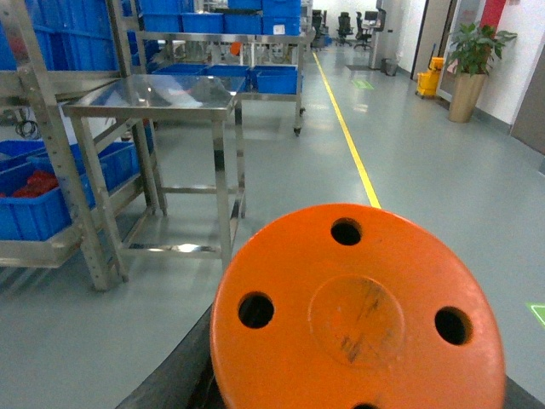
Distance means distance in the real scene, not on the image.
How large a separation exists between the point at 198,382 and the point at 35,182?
1749 millimetres

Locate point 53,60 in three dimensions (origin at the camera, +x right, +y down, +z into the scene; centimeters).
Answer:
(-83.9, -56.7, 126.4)

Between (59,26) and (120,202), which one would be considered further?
(120,202)

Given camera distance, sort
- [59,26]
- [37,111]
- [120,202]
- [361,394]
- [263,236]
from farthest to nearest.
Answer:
[120,202], [59,26], [37,111], [263,236], [361,394]

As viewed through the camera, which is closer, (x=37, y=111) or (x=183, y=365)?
(x=183, y=365)

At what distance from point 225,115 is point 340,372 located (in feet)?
3.679

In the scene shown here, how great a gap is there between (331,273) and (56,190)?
4.547 feet

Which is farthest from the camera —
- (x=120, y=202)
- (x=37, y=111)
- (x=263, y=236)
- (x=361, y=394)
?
(x=120, y=202)

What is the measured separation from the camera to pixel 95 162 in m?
1.231

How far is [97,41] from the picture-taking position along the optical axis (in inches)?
57.49

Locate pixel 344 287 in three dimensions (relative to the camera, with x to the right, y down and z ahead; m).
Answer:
(0.015, 0.017, 0.078)

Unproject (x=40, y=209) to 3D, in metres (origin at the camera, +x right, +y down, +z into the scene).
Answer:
(-0.801, -0.013, 1.143)

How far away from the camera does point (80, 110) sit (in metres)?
1.107

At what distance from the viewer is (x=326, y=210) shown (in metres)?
0.087

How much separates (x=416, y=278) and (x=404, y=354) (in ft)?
0.056

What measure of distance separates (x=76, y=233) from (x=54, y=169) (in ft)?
0.869

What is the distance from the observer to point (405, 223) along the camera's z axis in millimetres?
89

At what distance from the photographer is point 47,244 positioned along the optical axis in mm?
1168

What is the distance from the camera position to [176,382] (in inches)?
2.85

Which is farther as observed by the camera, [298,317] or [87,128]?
[87,128]

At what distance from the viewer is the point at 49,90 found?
105.1 cm

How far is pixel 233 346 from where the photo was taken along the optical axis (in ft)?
0.235

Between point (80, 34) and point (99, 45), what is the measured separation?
142mm
